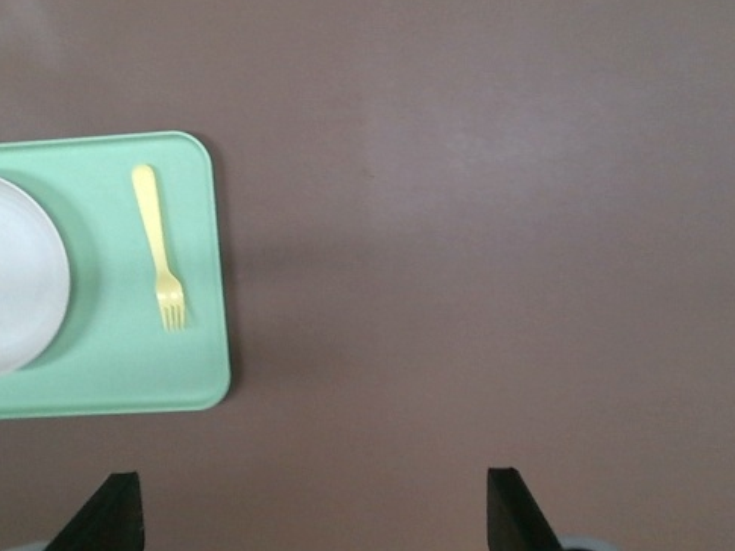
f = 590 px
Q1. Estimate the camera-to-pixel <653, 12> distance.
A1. 51.5 cm.

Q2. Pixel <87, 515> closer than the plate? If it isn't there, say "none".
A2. Yes.

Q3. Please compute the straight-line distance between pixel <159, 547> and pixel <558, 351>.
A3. 44.5 cm.

